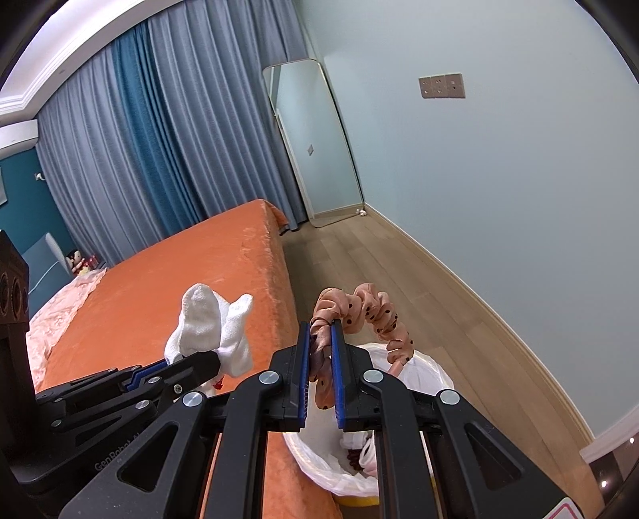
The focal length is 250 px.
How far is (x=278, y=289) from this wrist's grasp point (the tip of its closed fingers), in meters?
0.64

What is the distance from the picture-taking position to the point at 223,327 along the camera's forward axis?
137 mm

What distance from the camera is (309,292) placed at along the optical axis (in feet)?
4.62

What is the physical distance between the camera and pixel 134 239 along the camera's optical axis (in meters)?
1.81

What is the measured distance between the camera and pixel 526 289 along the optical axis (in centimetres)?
64.3

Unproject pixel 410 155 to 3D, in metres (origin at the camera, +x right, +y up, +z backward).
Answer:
(0.453, 0.570, -1.105)

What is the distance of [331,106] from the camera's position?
1.73 m

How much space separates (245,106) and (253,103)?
0.07 metres

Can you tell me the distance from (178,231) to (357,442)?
2.08 metres

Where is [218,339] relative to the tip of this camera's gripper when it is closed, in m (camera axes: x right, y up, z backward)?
(-0.061, -0.005, -0.004)

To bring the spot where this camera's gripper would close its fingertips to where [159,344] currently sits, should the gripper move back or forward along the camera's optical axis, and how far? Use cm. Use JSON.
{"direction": "forward", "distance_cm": 46.3}

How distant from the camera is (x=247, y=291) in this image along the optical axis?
69.8cm

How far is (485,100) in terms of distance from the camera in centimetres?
50.8

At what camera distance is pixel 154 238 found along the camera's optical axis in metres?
1.87

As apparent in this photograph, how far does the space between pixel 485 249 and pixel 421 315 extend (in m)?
0.42

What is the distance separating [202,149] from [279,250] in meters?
1.22

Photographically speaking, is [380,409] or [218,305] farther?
[218,305]

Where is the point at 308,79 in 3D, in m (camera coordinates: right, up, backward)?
(-0.100, 1.540, -1.594)

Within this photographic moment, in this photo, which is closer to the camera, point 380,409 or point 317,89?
point 380,409

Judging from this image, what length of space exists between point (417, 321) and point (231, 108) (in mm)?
1901

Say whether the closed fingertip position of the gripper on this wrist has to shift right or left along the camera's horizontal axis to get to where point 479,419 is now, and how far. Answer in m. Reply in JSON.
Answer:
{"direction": "right", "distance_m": 0.048}

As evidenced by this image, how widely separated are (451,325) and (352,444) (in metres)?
0.75

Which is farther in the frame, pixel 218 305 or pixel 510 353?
pixel 510 353

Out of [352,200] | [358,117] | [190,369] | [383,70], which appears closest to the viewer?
[190,369]

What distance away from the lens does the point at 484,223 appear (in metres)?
0.79

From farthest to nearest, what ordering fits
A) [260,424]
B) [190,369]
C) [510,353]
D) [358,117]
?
[358,117], [510,353], [190,369], [260,424]

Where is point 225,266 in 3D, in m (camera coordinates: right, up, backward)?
(-0.349, 0.005, -0.859)
